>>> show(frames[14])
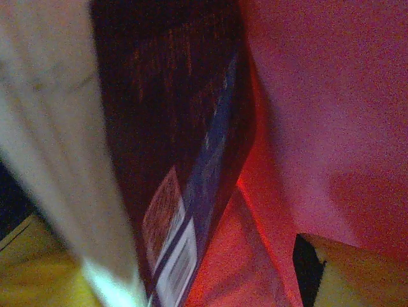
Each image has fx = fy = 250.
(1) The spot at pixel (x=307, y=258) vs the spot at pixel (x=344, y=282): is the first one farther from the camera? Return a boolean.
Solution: true
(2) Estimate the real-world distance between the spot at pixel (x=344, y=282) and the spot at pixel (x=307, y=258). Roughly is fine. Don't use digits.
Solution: two centimetres
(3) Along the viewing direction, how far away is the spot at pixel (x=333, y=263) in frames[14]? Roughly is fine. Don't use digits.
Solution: six centimetres
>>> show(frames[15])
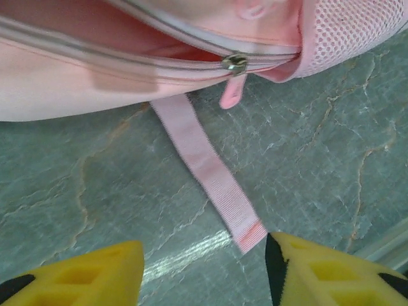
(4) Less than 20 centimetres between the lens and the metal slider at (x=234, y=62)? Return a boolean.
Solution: true
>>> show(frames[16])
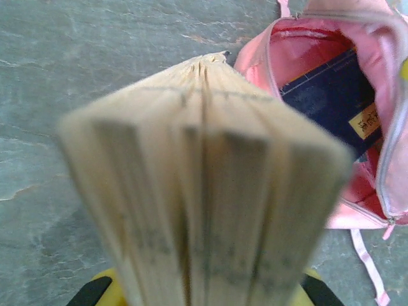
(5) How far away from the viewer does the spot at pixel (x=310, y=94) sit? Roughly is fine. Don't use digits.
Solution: twenty-seven centimetres
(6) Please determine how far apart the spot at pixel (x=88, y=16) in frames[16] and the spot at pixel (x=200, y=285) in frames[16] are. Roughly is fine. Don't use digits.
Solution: thirty-one centimetres
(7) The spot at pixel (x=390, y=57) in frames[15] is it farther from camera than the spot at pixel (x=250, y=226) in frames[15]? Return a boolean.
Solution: true
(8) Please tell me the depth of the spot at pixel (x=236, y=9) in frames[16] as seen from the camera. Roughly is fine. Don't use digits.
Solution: forty centimetres
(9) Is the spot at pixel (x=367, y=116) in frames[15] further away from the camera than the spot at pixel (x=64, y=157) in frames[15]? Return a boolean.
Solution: true
